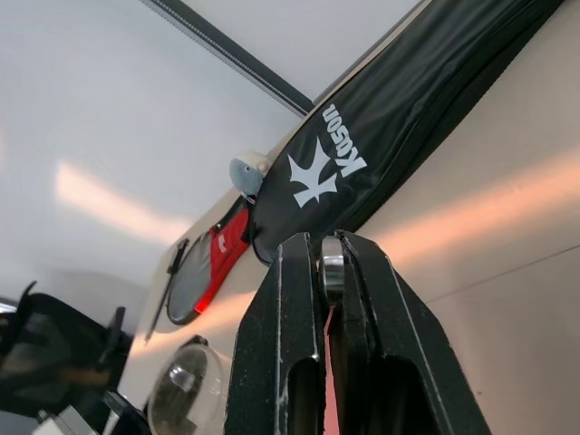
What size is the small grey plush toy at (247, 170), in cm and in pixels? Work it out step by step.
Actual size ~ 6.5 cm
Endpoints: (239, 190), (255, 152)
Apparent size = sqrt((255 - 239)**2 + (190 - 152)**2) = 41 px
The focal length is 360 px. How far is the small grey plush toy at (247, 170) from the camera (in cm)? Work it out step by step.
Distance from the camera = focal length * actual size / apparent size = 360 * 6.5 / 41 = 57.1 cm
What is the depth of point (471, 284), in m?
0.24
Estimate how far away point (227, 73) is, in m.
0.79
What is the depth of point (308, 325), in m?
0.06
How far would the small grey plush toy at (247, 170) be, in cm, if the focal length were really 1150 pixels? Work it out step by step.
Distance from the camera = focal length * actual size / apparent size = 1150 * 6.5 / 41 = 182.3 cm
